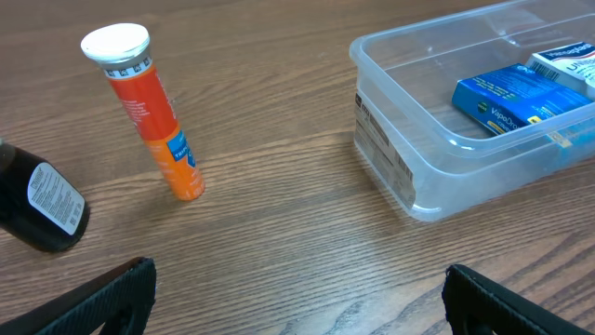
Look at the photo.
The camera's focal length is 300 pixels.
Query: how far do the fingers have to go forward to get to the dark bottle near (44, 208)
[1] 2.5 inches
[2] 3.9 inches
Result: 2
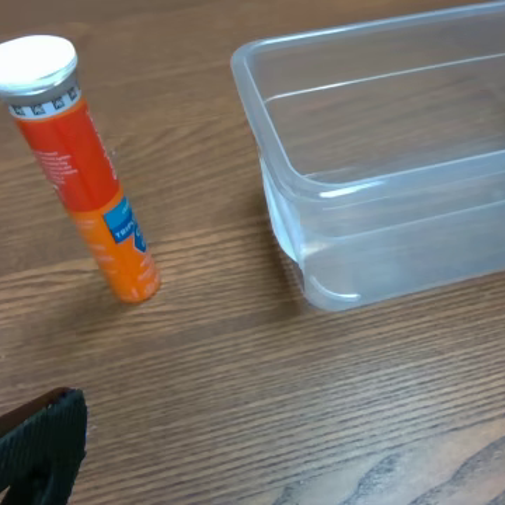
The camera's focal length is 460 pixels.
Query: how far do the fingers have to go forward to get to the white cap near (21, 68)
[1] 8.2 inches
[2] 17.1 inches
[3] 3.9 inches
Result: 3
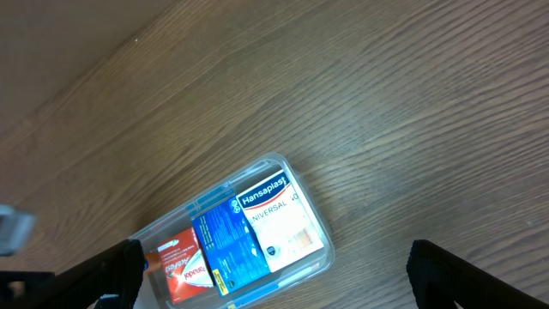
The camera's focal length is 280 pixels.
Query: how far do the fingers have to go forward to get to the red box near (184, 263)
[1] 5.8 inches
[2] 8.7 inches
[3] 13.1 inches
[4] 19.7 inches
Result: 2
